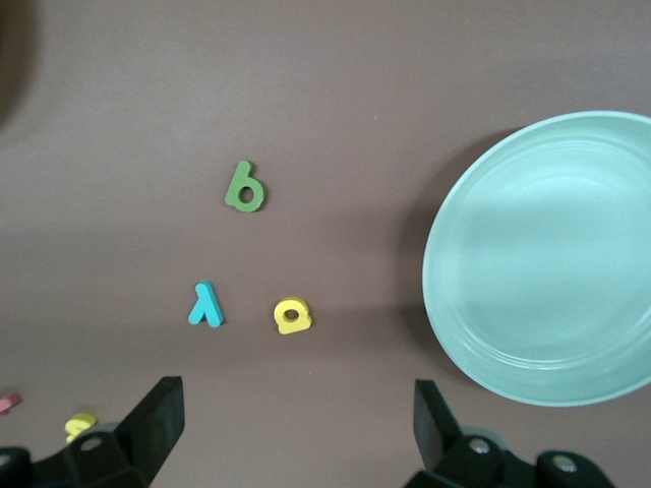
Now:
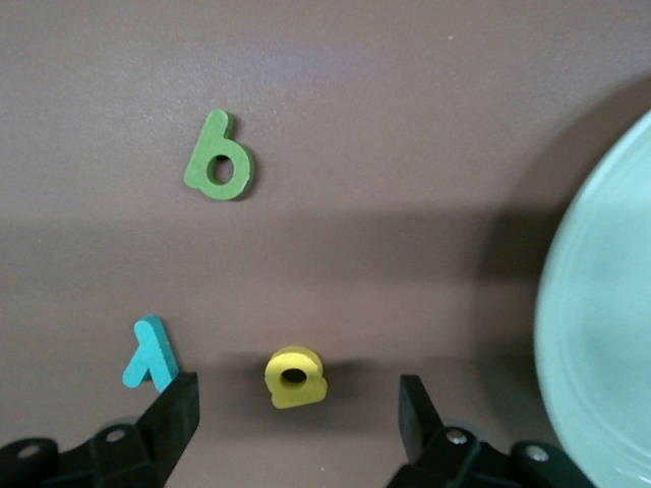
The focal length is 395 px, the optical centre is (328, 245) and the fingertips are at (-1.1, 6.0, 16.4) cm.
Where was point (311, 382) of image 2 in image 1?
[302, 317]
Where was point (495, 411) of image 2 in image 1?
[412, 332]
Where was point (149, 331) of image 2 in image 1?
[204, 290]
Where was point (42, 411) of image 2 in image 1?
[137, 342]
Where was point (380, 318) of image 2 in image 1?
[342, 277]
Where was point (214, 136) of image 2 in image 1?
[242, 176]
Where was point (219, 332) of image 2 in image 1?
[246, 289]
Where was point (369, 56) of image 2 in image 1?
[330, 128]
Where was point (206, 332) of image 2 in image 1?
[238, 290]
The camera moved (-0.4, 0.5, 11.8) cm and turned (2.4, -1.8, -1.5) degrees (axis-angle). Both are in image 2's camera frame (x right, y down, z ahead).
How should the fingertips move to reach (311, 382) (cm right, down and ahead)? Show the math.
Same point in image 1: (302, 317)
Lens distortion: small
Without the rotation = (302, 317) rotated by (-2.4, 1.8, 1.5) degrees = (312, 334)
Parallax in y = 334 - 382 = -48 px
Pixels from centre = 334 - 245 = 89 px
Depth = (focal length * move down - pixels from centre * move ahead) / parallax = (395 * 0.5 - 89 * 11.8) / (-48) = (197.5 - 1050.2) / (-48) = -852.7 / (-48) = 17.8 cm
Right of the camera = (x - centre x) * depth / focal length = (311 - 328) * 17.8 / 395 = -0.8 cm
Down from the camera = (y - centre y) * depth / focal length = (382 - 245) * 17.8 / 395 = 6.2 cm
Offset = (right, down, depth) - fingertips = (-0.8, 6.2, 17.8) - (-1.1, 6.0, 16.4) = (0.3, 0.2, 1.4) cm
Between the fingers? maybe
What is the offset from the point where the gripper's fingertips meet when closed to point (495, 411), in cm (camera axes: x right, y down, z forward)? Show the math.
Same point in image 1: (412, 332)
Lens distortion: small
Without the rotation = (412, 332) rotated by (-2.4, 1.8, 1.5) degrees = (423, 353)
Parallax in x = 423 - 495 = -72 px
Pixels from centre = 423 - 328 = 95 px
Depth = (focal length * move right - pixels from centre * move ahead) / parallax = (395 * (-0.4) - 95 * 11.8) / (-72) = (-158 - 1121) / (-72) = -1279 / (-72) = 17.8 cm
Right of the camera = (x - centre x) * depth / focal length = (495 - 328) * 17.8 / 395 = 7.5 cm
Down from the camera = (y - centre y) * depth / focal length = (411 - 245) * 17.8 / 395 = 7.5 cm
Offset = (right, down, depth) - fingertips = (7.5, 7.5, 17.8) - (-1.1, 6.0, 16.4) = (8.6, 1.5, 1.4) cm
Between the fingers? no
